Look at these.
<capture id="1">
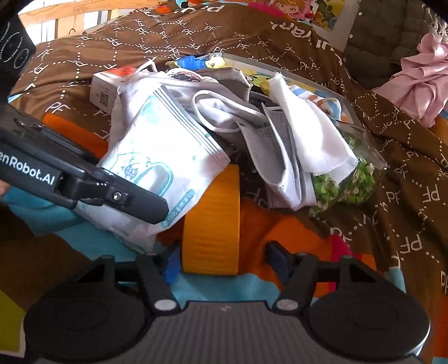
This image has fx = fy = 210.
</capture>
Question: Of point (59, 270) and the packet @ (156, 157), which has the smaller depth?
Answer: Point (59, 270).

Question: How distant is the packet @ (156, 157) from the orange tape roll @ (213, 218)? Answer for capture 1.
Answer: 57mm.

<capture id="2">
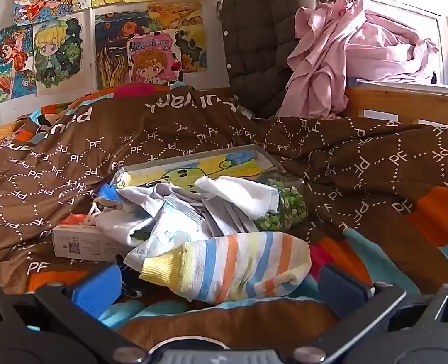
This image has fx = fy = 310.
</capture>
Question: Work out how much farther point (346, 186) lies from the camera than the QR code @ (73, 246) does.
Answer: 94mm.

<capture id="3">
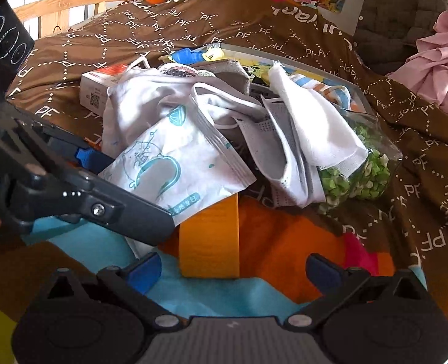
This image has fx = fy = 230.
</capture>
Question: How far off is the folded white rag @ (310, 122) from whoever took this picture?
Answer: 170mm.

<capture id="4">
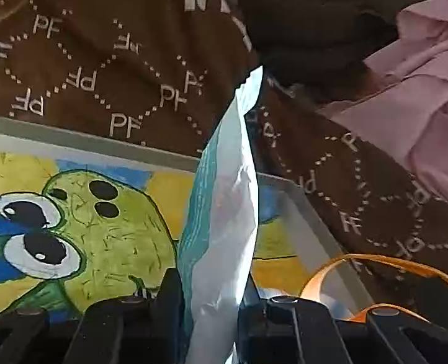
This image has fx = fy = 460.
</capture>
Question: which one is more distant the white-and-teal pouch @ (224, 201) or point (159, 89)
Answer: Point (159, 89).

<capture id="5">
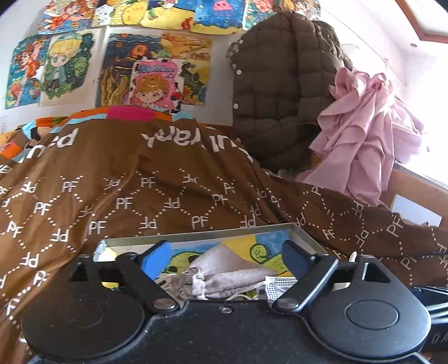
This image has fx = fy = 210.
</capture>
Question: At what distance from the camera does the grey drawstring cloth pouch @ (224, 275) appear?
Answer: 237mm.

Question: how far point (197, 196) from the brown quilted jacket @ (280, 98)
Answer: 461mm.

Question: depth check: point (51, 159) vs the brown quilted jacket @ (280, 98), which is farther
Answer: The brown quilted jacket @ (280, 98).

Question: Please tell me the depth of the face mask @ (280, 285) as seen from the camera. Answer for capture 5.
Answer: 191mm.

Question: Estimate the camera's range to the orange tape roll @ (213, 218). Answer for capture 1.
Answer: 144mm.

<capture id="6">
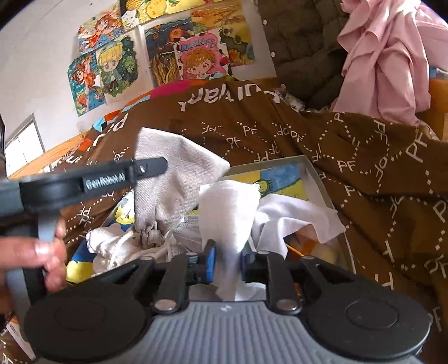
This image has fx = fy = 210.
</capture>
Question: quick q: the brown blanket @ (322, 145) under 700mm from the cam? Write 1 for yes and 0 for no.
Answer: 1

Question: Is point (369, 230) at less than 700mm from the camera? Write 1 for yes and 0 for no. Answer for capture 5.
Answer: 1

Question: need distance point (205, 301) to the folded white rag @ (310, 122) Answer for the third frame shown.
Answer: 152mm.

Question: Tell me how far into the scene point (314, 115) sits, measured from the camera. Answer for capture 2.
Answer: 745mm.

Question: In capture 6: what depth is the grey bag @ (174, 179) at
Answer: 200mm.

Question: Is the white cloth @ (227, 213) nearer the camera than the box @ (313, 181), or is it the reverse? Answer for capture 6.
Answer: The white cloth.

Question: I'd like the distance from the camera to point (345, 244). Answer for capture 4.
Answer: 459mm.

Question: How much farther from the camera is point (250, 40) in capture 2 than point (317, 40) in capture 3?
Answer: 532mm.

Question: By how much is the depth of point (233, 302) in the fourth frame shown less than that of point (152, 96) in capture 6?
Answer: 511mm.

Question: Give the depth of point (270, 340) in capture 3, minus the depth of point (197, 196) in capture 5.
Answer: -383mm.

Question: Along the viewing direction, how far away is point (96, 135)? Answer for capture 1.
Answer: 181mm.

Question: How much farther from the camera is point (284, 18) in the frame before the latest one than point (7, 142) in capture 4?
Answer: 200mm.

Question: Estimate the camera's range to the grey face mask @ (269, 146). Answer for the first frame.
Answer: 158mm.

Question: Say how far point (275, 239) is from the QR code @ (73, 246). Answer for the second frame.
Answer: 287mm.

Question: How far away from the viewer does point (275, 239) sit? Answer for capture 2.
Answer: 362mm.

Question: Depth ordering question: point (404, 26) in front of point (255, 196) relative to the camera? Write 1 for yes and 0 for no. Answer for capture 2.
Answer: 0

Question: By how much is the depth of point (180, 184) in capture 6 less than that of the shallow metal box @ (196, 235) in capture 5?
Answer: 148mm.

